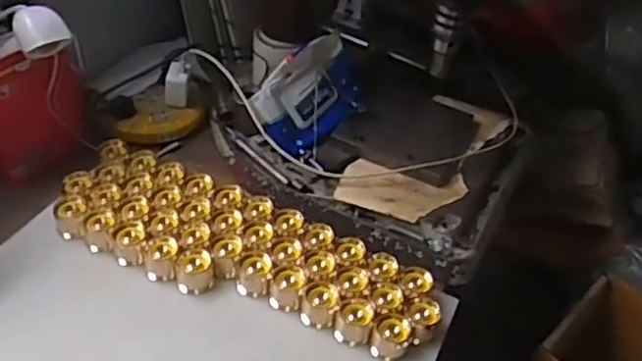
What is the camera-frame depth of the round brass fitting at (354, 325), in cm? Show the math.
Edge pixels: (353, 298), (353, 346)
Physical size across the line of sight ~ 5.3 cm
Size in pixels = 346 - 298 = 48 px
Focal length ~ 620 px
Depth = focal length * physical size / size in pixels = 620 * 5.3 / 48 = 68.5 cm
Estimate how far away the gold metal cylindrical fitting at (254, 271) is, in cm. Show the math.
Edge pixels: (254, 251), (254, 297)
Physical size across the line of sight ~ 5.4 cm
Size in pixels = 297 - 251 = 46 px
Depth = focal length * physical size / size in pixels = 620 * 5.4 / 46 = 72.8 cm
